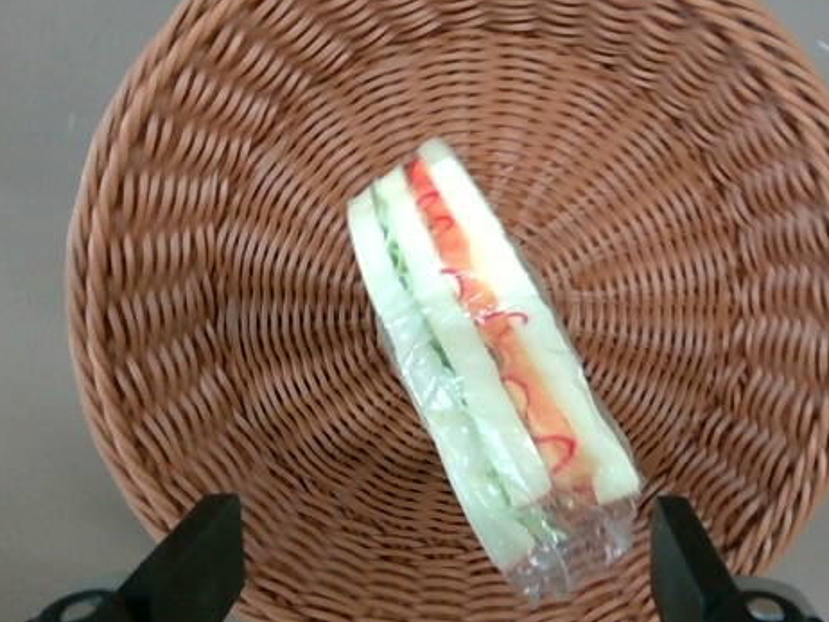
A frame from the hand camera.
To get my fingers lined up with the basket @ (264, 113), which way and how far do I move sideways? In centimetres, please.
left 8.1 cm
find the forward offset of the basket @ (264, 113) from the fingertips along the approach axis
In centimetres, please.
approximately 12.9 cm
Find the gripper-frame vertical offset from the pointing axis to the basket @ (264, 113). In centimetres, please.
up 10.0 cm
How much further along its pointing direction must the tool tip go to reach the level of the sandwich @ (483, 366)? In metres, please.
approximately 0.045 m
